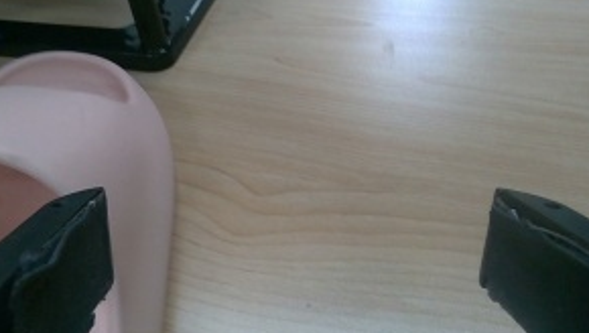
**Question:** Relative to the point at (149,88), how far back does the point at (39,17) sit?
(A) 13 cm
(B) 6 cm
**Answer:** B

